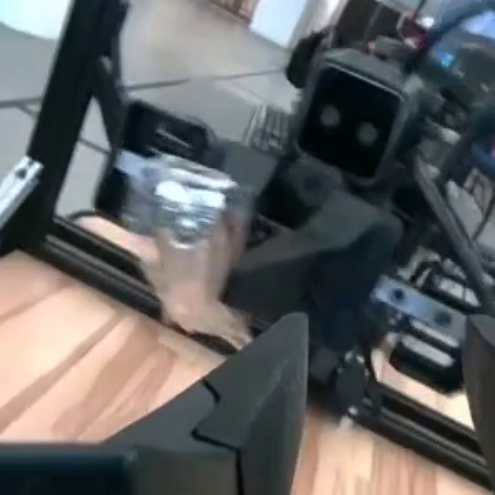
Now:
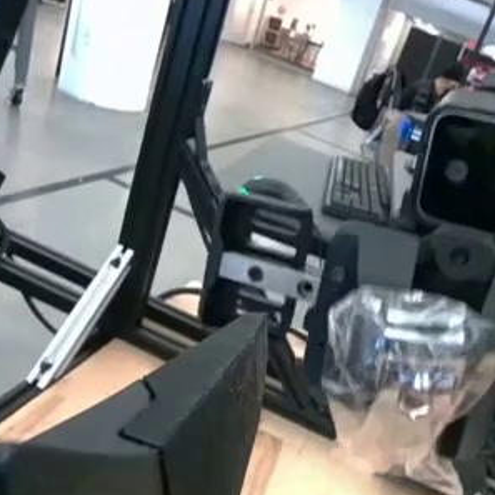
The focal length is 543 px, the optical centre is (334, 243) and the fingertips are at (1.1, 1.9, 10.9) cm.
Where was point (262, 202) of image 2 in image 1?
[166, 113]
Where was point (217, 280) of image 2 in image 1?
[113, 173]
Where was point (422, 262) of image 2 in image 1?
[281, 182]
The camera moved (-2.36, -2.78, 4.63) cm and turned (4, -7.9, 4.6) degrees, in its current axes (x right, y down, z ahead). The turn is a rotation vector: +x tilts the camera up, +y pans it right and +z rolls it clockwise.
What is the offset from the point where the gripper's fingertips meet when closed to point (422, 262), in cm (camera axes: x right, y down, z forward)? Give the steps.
Same point in image 1: (281, 182)
Lens distortion: small
Without the rotation = (281, 182) rotated by (-4, 7.9, -4.6) degrees = (353, 222)
Disparity in x = 353 - 422 = -69 px
Pixels from centre = 353 - 334 = 19 px
Depth = (focal length · move right - pixels from centre · move ahead) / disparity = (543 · (-2.36) - 19 · 4.63) / (-69) = (-1281.48 - 87.97) / (-69) = -1369.45 / (-69) = 19.8 cm
Right of the camera = (x - centre x) · depth / focal length = (422 - 334) · 19.8 / 543 = 3.2 cm
Down from the camera = (y - centre y) · depth / focal length = (262 - 243) · 19.8 / 543 = 0.7 cm
Offset = (right, down, depth) - fingertips = (3.2, 0.7, 19.8) - (1.1, 1.9, 10.9) = (2.1, -1.2, 8.9) cm
Would the fingertips close on that exact spot? no
